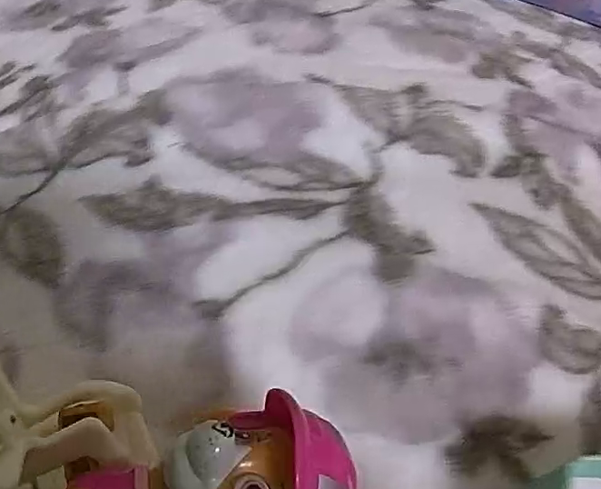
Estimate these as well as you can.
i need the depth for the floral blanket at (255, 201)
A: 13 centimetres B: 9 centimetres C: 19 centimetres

C

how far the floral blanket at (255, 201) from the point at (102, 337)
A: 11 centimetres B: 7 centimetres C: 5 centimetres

B

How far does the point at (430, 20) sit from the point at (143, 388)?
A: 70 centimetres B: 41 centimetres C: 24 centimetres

C

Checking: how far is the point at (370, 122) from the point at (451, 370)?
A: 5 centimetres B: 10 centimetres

B

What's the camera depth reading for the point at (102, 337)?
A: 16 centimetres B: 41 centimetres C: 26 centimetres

A

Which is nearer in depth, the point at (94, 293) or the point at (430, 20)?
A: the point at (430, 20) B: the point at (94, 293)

B

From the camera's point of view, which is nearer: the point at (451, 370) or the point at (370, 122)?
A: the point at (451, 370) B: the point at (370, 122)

A

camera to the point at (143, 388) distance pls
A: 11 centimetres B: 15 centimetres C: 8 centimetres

B

